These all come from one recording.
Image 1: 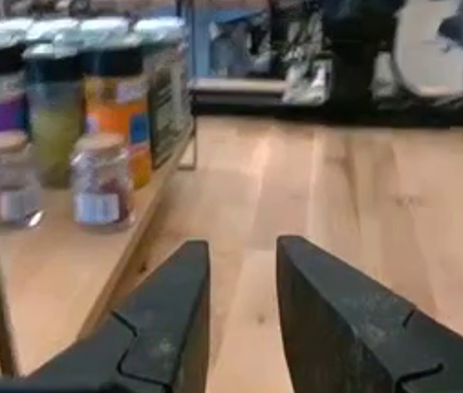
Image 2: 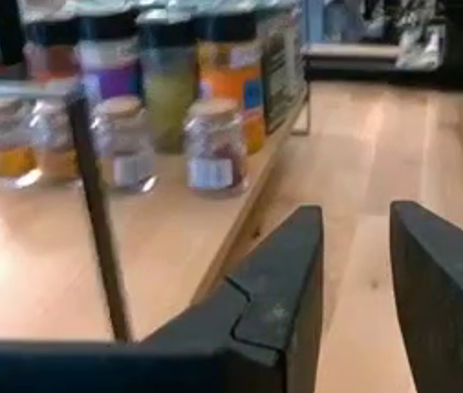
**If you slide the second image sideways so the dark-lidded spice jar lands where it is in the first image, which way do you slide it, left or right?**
left

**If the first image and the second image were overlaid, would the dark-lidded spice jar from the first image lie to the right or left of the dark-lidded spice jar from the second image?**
left

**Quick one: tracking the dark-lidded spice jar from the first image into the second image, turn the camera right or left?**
right

